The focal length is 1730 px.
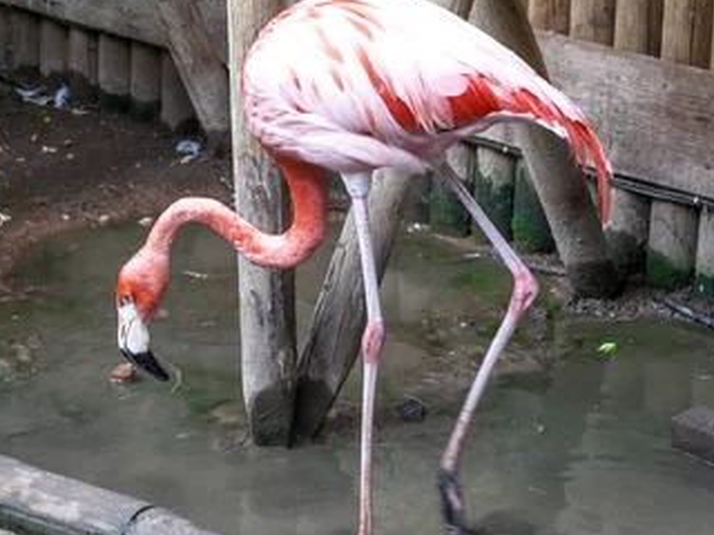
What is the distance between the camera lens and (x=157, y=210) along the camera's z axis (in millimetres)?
6946

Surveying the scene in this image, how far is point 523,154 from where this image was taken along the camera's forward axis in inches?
231

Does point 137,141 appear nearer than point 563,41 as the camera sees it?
No

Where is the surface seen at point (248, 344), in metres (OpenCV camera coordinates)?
(-0.30, 0.21, 4.75)

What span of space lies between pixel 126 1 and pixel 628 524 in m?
4.05

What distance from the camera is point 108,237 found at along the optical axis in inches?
262

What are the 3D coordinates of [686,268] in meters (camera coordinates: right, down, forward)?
(1.14, 0.00, 5.95)

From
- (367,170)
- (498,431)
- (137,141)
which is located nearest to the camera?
(367,170)

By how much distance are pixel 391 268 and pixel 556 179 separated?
3.02 feet

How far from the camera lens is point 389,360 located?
5516mm

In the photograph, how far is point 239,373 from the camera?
5398 millimetres

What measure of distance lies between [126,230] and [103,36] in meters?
1.50

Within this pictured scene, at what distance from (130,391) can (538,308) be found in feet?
4.95

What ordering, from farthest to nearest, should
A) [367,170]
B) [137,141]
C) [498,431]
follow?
[137,141] → [498,431] → [367,170]

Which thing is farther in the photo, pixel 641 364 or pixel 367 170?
pixel 641 364

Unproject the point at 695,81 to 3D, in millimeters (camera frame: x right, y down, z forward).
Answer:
(1112, -613, 5656)

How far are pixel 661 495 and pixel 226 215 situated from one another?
1375 millimetres

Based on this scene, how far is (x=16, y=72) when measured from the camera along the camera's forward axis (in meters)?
8.38

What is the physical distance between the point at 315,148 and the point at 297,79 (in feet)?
0.59

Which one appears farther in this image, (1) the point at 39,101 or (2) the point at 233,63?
(1) the point at 39,101

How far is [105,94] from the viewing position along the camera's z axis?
797 cm

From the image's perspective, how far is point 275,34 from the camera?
4157 millimetres

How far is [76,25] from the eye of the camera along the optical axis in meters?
7.98
